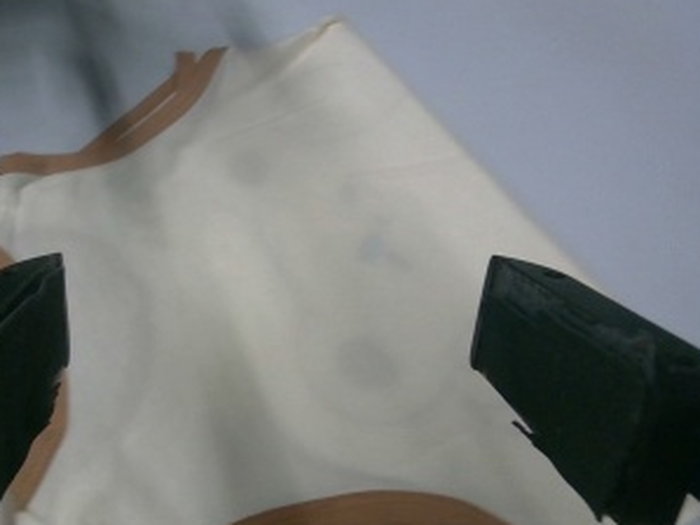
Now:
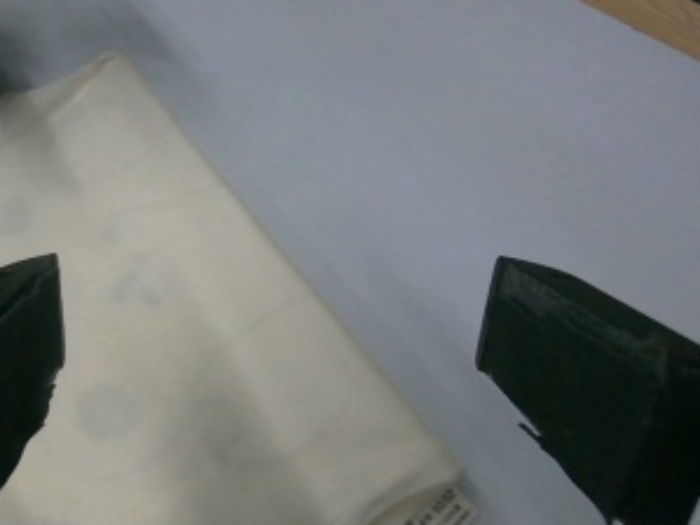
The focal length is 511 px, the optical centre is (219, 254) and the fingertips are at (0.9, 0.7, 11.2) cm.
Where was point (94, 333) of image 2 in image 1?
[346, 289]
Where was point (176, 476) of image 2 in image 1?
[443, 433]
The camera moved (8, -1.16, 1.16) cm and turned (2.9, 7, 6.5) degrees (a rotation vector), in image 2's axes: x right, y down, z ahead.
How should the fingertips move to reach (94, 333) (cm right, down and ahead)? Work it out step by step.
In image 1: (346, 289)
Lens distortion: small
Without the rotation = (346, 289) rotated by (-2.9, -7, -6.5) degrees = (286, 303)
Shift in x = 286 - 94 = 192 px
Pixels from centre = 286 - 219 = 67 px
Depth = (focal length * move right - pixels from centre * move ahead) / shift = (511 * 8 - 67 * 1.16) / 192 = (4088 - 77.72) / 192 = 4010.28 / 192 = 20.9 cm
Right of the camera = (x - centre x) * depth / focal length = (94 - 219) * 20.9 / 511 = -5.1 cm
Down from the camera = (y - centre y) * depth / focal length = (333 - 254) * 20.9 / 511 = 3.2 cm
From the fingertips = (right, down, depth) - fingertips = (-5.1, 3.2, 20.9) - (0.9, 0.7, 11.2) = (-6.0, 2.5, 9.7) cm
Would closing now pinch that exact spot? no
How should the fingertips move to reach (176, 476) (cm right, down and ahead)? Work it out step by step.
In image 1: (443, 433)
Lens distortion: small
Without the rotation = (443, 433) rotated by (-2.9, -7, -6.5) degrees = (395, 431)
Shift in x = 395 - 176 = 219 px
Pixels from centre = 395 - 219 = 176 px
Depth = (focal length * move right - pixels from centre * move ahead) / shift = (511 * 8 - 176 * 1.16) / 219 = (4088 - 204.16) / 219 = 3883.84 / 219 = 17.7 cm
Right of the camera = (x - centre x) * depth / focal length = (176 - 219) * 17.7 / 511 = -1.5 cm
Down from the camera = (y - centre y) * depth / focal length = (476 - 254) * 17.7 / 511 = 7.7 cm
From the fingertips = (right, down, depth) - fingertips = (-1.5, 7.7, 17.7) - (0.9, 0.7, 11.2) = (-2.4, 7.0, 6.5) cm
Would closing now pinch that exact spot? no
